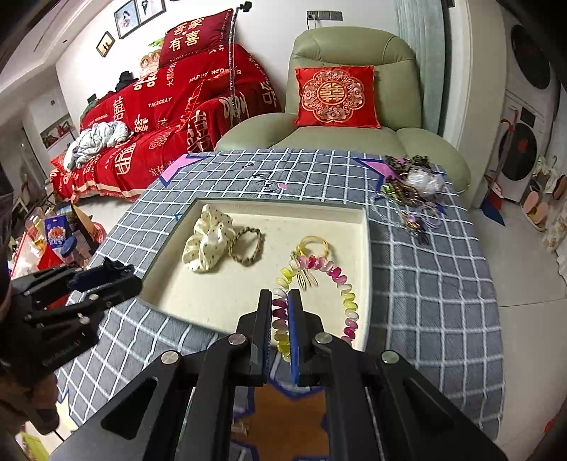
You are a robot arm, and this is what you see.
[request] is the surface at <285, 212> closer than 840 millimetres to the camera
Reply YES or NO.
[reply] YES
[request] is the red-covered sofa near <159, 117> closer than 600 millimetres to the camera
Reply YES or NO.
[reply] NO
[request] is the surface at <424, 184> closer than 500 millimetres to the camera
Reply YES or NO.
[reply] YES
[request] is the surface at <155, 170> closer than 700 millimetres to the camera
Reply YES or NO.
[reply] NO
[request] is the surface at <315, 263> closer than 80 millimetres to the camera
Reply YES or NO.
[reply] NO
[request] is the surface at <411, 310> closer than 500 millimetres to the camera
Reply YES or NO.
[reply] YES
